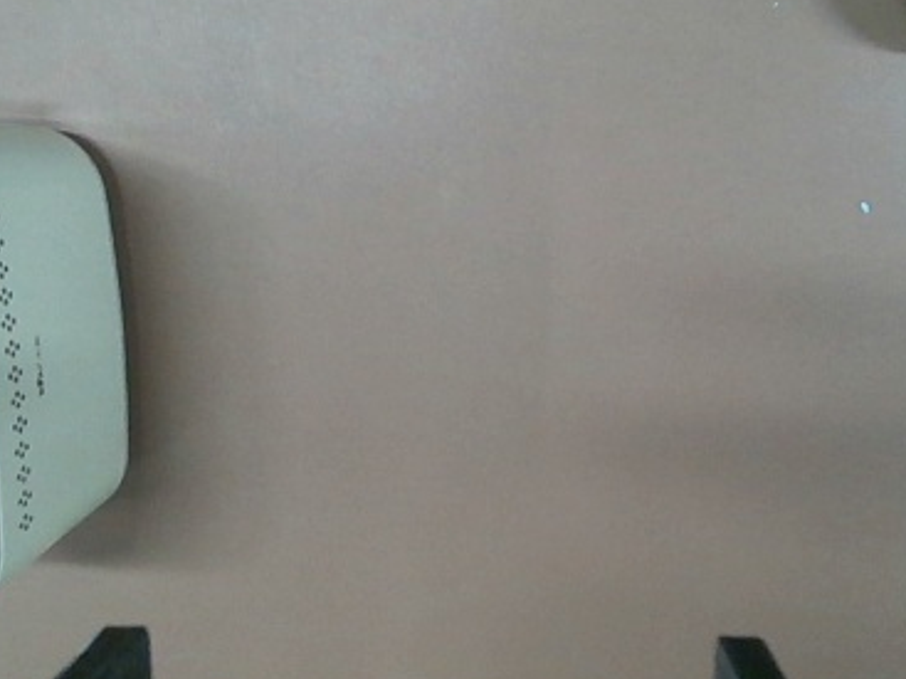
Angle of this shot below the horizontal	77 deg
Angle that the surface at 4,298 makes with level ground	88 deg
